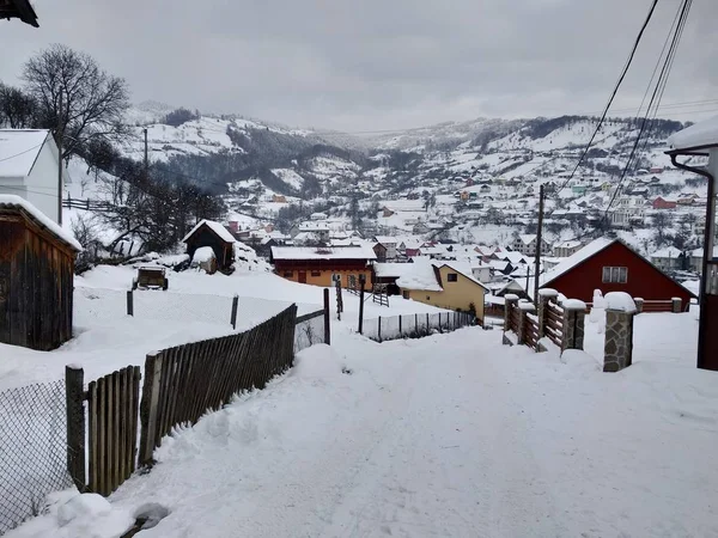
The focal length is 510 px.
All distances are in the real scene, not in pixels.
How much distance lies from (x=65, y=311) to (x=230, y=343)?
557cm

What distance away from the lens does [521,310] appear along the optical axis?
15078mm

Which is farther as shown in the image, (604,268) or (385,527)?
(604,268)

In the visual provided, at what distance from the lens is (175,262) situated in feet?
115

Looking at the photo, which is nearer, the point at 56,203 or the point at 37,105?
the point at 56,203

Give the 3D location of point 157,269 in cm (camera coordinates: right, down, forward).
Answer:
(-999, 3, 2506)

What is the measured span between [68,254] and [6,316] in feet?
5.53

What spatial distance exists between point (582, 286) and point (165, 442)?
115ft

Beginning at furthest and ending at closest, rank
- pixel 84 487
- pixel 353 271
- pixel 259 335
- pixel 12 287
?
pixel 353 271 > pixel 12 287 > pixel 259 335 > pixel 84 487

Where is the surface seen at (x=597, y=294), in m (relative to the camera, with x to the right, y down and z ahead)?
(13.74, 1.48, 29.12)

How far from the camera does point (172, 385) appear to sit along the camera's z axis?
533 centimetres

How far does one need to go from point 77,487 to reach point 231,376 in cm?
285

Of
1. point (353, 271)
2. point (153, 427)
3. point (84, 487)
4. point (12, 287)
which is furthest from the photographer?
point (353, 271)

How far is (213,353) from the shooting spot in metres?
6.33

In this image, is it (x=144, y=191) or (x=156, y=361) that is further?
(x=144, y=191)

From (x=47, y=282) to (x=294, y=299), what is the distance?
20881 millimetres

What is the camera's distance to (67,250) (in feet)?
34.1

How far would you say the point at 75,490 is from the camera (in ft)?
13.6

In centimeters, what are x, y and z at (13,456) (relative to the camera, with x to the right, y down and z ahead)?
(-314, 170, 461)

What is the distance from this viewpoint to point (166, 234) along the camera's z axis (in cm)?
4128

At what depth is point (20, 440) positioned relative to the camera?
4.73 m

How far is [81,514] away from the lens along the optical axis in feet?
12.5

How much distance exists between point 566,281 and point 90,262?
101ft
